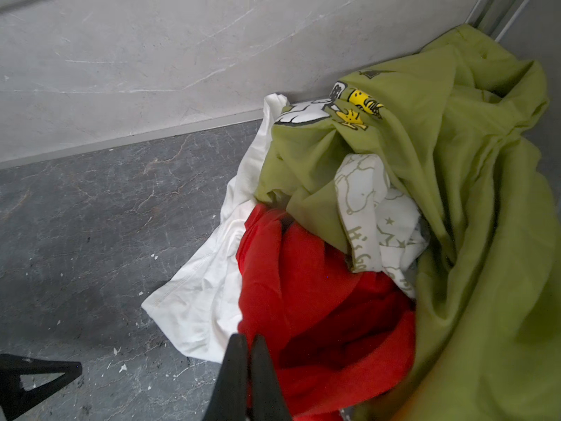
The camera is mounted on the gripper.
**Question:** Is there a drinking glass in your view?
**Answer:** No, there isn't.

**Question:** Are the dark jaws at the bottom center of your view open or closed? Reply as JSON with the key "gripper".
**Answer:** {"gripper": "closed"}

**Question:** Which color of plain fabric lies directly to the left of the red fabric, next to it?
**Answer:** White fabric

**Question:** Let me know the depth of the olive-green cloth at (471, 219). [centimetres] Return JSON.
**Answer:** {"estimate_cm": 22.2}

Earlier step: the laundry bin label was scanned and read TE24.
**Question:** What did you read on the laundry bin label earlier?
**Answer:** TE24

